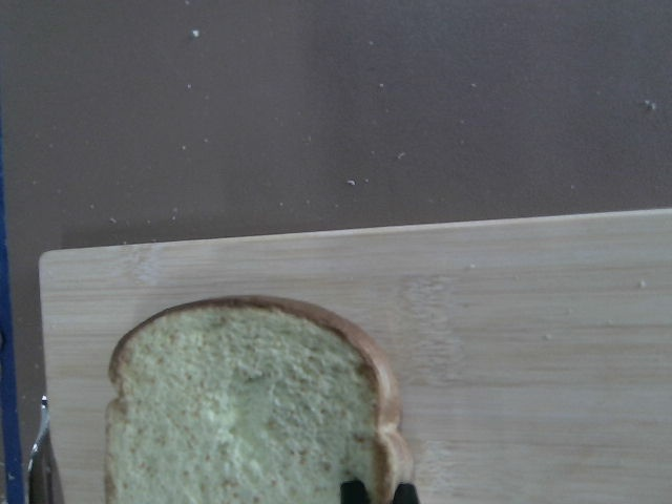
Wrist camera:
Which sits further from the lens, the spot at pixel [87, 341] or the spot at pixel [406, 438]? The spot at pixel [87, 341]
Please tell me the depth of the spot at pixel [228, 45] as seen from the camera. A rough figure will do. 200 millimeters
How far is the spot at pixel [498, 86] from me, looking through this camera? A rough figure will do. 175 millimeters
what depth is the spot at pixel [309, 349] at
A rough figure will do. 153 millimeters
The spot at pixel [223, 156] — depth? A rough figure will do. 201 millimeters
For the log: distance between the spot at pixel [87, 341] and the spot at pixel [223, 156]? A rough figure will do. 96 millimeters
